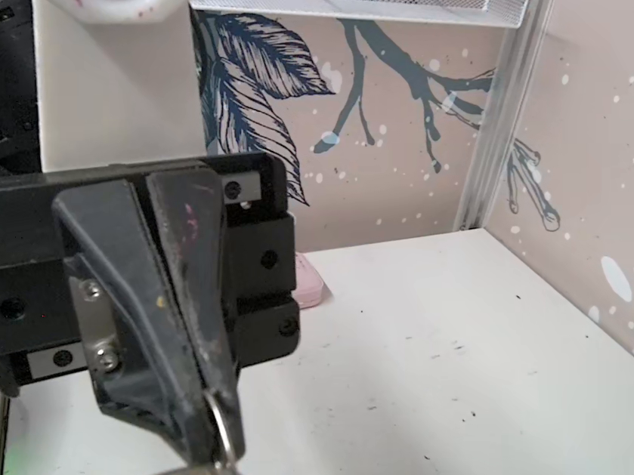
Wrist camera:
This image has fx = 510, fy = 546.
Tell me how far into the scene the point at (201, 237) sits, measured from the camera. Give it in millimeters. It's 134 mm away.
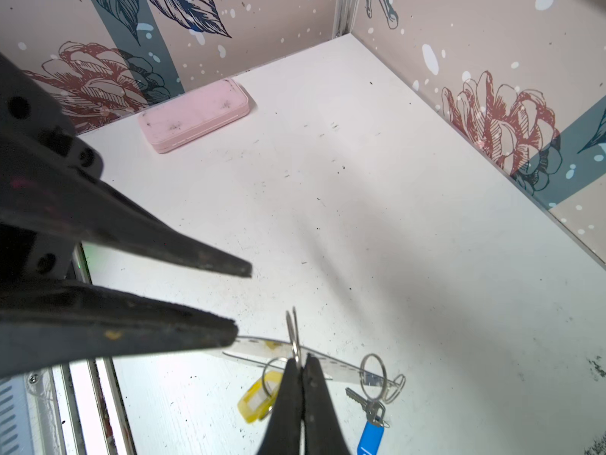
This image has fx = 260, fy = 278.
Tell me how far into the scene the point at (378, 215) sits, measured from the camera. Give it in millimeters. It's 446 mm away.
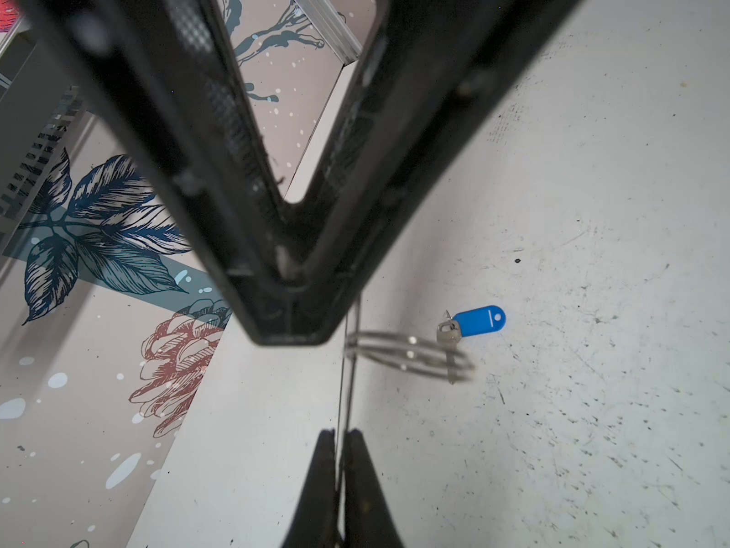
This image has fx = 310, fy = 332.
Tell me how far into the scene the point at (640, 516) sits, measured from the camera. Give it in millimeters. It's 197 mm away.
